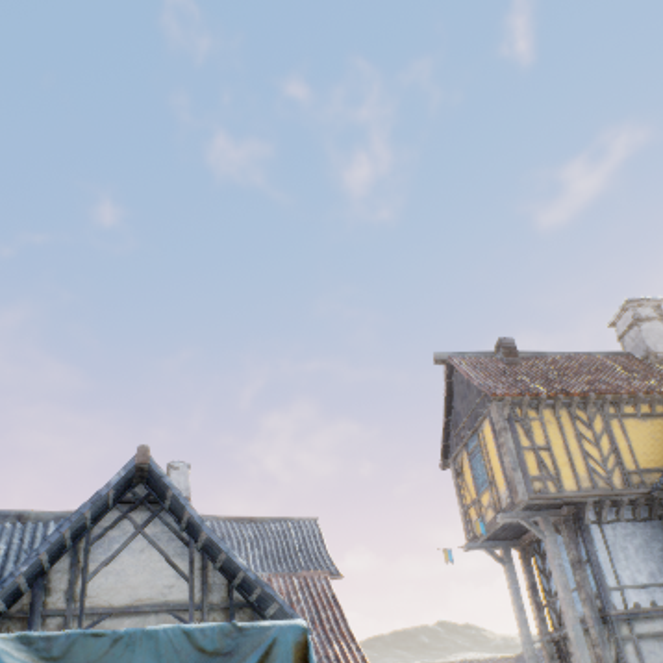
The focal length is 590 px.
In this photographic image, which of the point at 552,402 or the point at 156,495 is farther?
the point at 552,402

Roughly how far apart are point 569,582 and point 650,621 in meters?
2.25

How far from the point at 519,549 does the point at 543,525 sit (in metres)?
2.89

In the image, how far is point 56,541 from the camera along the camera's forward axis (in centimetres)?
818

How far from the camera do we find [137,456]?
9.19m

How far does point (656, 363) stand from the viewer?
20.1m

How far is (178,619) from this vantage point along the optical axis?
8611 millimetres

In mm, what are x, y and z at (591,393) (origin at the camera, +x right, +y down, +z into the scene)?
(7461, 1941, 16799)

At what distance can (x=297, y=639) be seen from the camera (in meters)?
5.38

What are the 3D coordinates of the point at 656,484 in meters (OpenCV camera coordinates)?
(8.83, 4.26, 15.45)

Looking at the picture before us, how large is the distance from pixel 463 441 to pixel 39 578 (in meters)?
13.3

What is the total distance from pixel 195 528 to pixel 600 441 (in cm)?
1219

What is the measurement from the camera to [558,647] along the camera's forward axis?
15839mm

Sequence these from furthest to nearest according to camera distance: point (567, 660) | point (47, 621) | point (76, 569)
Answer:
point (567, 660), point (76, 569), point (47, 621)

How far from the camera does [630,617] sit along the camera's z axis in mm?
13846

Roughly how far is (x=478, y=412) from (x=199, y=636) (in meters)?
13.9

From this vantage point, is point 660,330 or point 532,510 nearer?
point 532,510

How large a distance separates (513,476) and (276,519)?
1092cm

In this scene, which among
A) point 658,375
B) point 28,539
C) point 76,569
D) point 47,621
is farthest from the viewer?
point 658,375

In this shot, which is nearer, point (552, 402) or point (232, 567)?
point (232, 567)

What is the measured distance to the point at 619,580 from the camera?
14428mm

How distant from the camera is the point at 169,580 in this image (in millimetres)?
8951

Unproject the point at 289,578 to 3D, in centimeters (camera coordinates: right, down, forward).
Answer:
(-120, 725, 1614)
